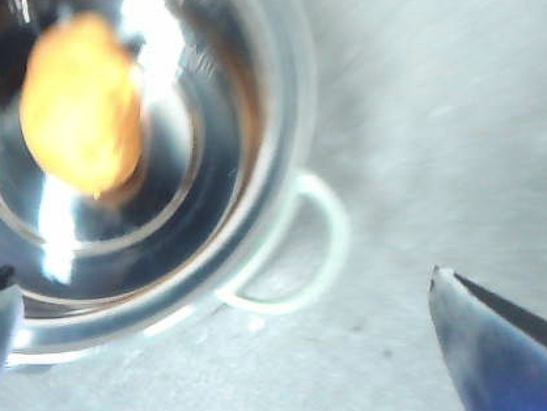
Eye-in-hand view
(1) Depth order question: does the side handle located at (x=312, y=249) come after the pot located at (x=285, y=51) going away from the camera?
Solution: Yes.
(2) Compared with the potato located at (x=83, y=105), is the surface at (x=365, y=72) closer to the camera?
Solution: No.
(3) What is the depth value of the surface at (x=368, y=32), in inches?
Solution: Looks like 16.7 in.
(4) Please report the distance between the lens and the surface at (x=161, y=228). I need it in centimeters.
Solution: I'd say 36.8 cm.
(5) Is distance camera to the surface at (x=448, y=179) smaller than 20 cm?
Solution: No.
